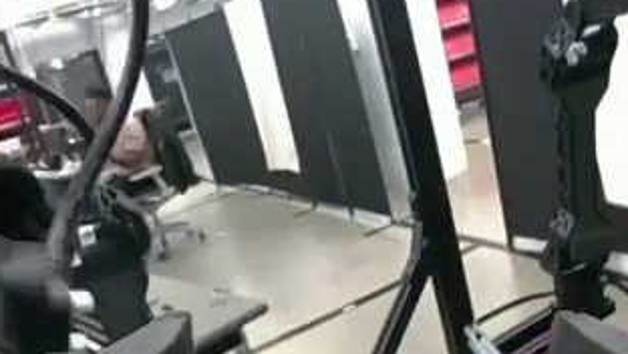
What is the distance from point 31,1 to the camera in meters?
4.643

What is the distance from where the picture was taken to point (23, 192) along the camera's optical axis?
26.3 cm

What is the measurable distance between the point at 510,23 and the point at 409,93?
2.489 m

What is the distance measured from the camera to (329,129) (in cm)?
456.3

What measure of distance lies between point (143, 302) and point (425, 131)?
0.374 metres

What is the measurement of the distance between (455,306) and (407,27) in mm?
343

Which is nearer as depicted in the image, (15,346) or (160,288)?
(15,346)

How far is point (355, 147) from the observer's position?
14.508ft

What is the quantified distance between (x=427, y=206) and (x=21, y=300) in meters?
0.652

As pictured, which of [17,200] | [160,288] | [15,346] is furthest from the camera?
[160,288]

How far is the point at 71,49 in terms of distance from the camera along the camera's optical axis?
188.35 inches

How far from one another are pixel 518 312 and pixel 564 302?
0.231 feet

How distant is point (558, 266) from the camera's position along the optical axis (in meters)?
0.937

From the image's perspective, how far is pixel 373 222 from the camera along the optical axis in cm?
433.5

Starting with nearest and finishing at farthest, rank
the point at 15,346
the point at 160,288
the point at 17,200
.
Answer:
the point at 15,346
the point at 17,200
the point at 160,288

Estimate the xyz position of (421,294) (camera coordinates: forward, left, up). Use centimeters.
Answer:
(83.3, -13.9, -15.2)

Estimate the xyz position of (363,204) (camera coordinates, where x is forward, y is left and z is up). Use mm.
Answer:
(4512, -340, -193)

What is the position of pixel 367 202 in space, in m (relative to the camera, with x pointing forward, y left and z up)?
(4.486, -0.366, -0.178)

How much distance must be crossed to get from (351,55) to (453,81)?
92.2cm

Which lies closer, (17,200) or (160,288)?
(17,200)

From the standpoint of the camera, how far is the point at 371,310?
10.261 feet

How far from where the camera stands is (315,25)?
435.7 centimetres
